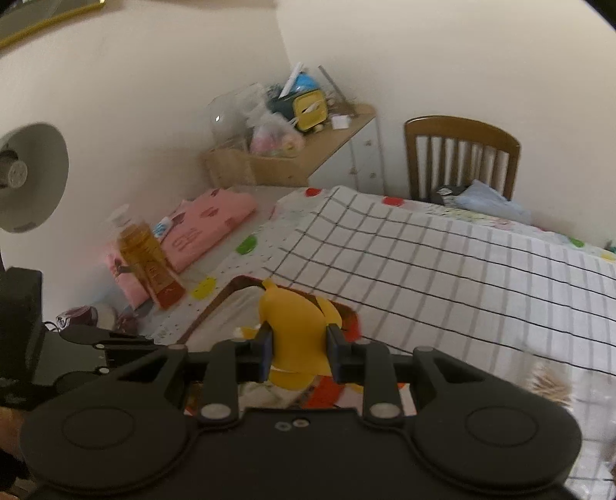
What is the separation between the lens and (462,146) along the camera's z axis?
0.88 m

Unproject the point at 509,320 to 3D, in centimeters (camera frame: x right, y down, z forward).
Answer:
(26.7, 7.5, 29.4)

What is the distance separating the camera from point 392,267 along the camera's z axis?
41.6cm

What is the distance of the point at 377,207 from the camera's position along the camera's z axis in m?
0.53

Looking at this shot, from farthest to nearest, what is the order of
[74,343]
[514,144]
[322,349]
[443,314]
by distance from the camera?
[514,144] > [443,314] > [74,343] > [322,349]

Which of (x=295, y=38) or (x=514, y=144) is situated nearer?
(x=514, y=144)

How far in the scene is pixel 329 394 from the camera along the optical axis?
264mm

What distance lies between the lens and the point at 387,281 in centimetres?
39.8

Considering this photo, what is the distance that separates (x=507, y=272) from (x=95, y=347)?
1.637ft

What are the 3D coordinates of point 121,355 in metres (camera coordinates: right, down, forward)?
(-0.141, 0.073, 0.185)

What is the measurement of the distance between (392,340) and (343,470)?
1.016ft

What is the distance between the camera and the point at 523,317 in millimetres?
289

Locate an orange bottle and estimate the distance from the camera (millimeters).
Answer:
(148, 261), 406 millimeters

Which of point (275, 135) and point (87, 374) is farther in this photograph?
point (275, 135)

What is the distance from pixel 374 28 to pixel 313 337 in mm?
1141

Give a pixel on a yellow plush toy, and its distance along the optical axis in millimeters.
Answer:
(296, 324), 121 millimeters

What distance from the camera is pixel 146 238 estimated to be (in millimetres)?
400

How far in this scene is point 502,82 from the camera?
2.193 ft

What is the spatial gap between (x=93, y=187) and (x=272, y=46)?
87.1 cm
